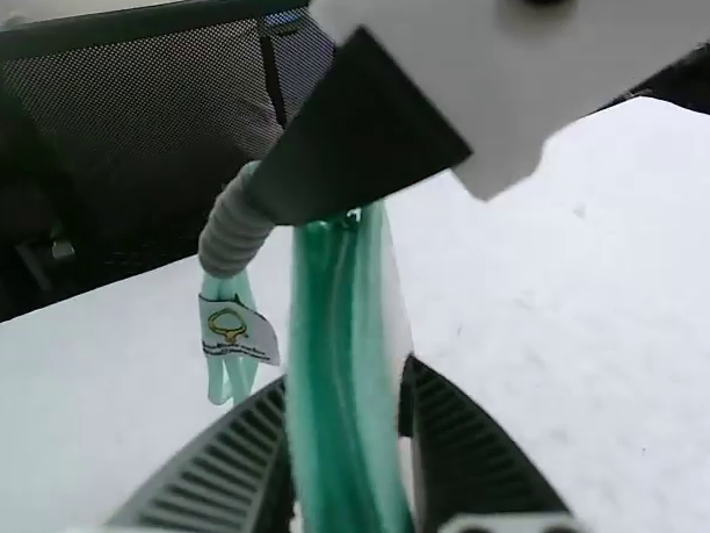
Question: camera to the surface at (695, 218) distance pls
Report lengths in millimetres. Just the number.
Answer: 474

Question: distance the surface at (694, 288) and the surface at (695, 218)
Report lengths in millimetres. Just the number.
Answer: 106

Question: Tell me the distance from the camera to the surface at (647, 216). Report lengths in millimetres. Just the number.
Answer: 487

Question: How much is the distance from the surface at (625, 407) to the surface at (404, 74) in millimetres? Just the number.
Answer: 319

Question: Work out how far the surface at (501, 294) is from the surface at (694, 290). Report lengths in millimetres. Just the number.
Answer: 141

